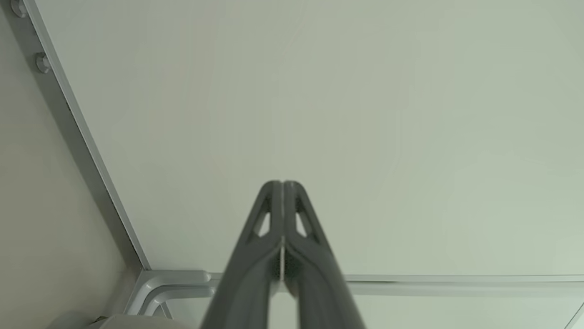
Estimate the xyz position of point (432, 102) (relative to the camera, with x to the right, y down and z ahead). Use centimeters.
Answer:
(23.2, -10.3, 58.6)

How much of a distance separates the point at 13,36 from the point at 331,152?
0.60m

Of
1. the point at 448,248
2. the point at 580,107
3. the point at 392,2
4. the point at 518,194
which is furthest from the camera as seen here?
the point at 448,248

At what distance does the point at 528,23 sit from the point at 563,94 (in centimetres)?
14.1

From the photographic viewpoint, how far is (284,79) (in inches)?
22.82

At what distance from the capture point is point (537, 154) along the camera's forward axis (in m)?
0.63

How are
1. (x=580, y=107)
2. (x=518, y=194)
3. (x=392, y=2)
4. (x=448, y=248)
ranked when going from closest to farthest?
(x=392, y=2) < (x=580, y=107) < (x=518, y=194) < (x=448, y=248)

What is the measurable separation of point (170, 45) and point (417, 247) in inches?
26.10

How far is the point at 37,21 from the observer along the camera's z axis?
537mm

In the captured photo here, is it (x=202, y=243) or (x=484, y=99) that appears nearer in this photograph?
(x=484, y=99)

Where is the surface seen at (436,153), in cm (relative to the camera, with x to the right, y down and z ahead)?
(26.3, -2.1, 64.3)

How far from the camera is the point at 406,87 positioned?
573 mm

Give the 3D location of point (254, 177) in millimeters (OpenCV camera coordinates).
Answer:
(-75, 26, 704)

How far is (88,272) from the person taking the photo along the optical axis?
0.76 meters

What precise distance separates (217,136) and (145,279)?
0.49m

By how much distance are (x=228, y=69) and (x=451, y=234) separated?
580 mm

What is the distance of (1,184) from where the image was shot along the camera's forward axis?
0.54m

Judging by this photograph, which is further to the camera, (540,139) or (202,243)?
(202,243)

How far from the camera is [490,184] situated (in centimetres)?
67.5

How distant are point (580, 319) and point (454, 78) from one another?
80.8cm

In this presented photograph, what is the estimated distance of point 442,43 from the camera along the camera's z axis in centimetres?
53.0

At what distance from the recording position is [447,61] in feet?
1.79
